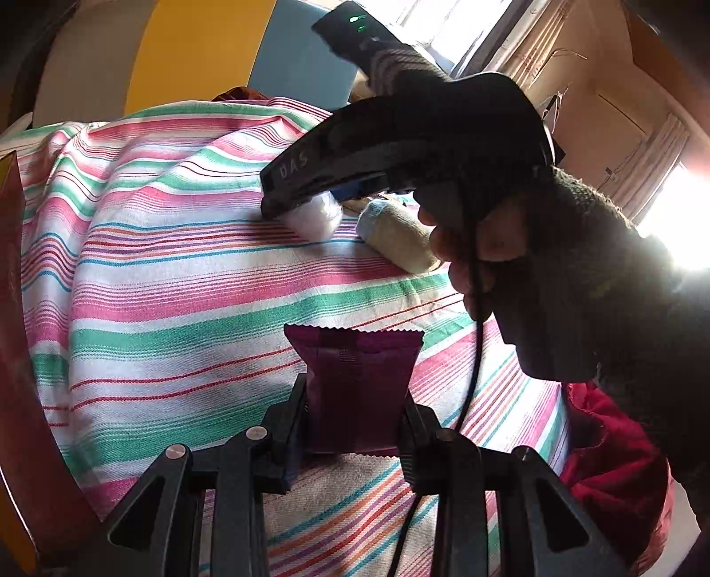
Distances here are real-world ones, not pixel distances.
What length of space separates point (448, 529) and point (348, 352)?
0.200 ft

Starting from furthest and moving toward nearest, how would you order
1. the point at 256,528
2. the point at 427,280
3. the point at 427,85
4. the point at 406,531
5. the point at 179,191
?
the point at 427,280
the point at 179,191
the point at 406,531
the point at 427,85
the point at 256,528

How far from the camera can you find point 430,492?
0.204ft

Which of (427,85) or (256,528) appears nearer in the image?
(256,528)

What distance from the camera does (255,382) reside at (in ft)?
0.38

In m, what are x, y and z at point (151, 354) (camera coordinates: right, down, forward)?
(-0.086, 0.019, 0.096)

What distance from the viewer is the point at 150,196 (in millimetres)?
142

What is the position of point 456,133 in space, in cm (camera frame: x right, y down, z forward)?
(3.4, -5.5, 6.8)

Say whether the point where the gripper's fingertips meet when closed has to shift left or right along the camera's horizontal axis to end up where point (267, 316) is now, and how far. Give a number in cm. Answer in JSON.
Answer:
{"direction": "left", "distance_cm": 4.3}

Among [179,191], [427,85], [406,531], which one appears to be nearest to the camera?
[427,85]

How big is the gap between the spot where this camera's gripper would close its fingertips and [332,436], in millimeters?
39

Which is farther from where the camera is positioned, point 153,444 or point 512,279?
point 512,279

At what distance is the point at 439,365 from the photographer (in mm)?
173

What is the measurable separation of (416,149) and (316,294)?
0.11m

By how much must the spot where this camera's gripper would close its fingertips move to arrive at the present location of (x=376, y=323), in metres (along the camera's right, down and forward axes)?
(0.018, -0.026, 0.043)

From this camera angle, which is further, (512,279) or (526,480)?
(512,279)

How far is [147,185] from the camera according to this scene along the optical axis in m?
0.14

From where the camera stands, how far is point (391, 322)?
18.1 centimetres

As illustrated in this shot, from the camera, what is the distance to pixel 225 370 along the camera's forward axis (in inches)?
4.35

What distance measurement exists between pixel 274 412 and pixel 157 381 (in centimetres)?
5.3

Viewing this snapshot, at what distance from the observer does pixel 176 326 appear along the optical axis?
0.11 m

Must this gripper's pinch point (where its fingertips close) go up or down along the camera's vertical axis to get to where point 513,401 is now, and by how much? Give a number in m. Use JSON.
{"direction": "down", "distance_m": 0.039}

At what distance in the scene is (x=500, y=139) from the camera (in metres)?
0.06

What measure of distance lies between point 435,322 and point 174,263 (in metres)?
0.18

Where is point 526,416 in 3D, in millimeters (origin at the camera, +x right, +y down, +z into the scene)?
(148, 88, 180)

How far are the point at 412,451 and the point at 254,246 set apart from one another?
0.497ft

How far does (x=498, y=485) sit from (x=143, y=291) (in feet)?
0.55
